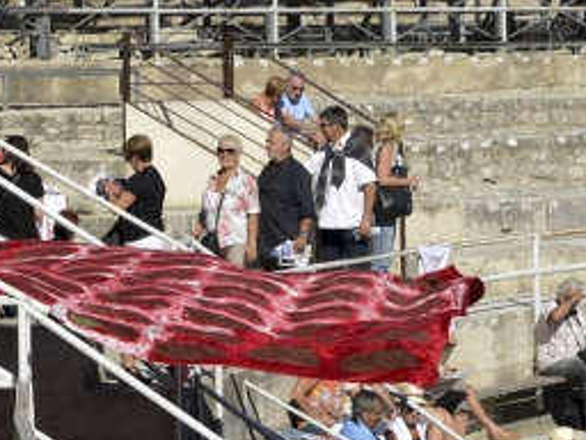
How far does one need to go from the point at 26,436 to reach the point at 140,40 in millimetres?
14142

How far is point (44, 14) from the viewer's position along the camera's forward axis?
2016 cm

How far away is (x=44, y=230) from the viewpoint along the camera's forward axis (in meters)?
13.0

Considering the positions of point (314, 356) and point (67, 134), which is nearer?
point (314, 356)

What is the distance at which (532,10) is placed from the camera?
23.0 metres

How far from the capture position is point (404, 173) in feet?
51.6

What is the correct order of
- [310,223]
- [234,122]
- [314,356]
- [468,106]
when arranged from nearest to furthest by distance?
[314,356]
[310,223]
[234,122]
[468,106]

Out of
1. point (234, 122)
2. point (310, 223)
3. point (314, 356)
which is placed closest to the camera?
point (314, 356)

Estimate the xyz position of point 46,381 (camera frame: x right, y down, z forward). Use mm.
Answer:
(-1164, 764, 11181)

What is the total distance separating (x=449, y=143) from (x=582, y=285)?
2542 mm

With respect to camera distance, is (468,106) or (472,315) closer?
(472,315)

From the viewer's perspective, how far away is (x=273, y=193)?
13996 millimetres

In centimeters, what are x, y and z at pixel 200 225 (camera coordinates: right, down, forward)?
(-58, 4, 1479)

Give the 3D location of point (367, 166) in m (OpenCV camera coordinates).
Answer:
(0.48, -0.35, 15.31)

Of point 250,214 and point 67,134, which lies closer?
point 250,214

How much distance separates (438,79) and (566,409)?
642cm

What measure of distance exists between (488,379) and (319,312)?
19.7ft

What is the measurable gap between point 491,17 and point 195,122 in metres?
8.57

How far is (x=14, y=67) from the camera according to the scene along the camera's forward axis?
19245 millimetres

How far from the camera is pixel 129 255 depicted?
34.5 feet

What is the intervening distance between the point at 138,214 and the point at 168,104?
386cm

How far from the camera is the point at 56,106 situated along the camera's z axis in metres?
18.3

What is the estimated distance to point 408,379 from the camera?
921 cm
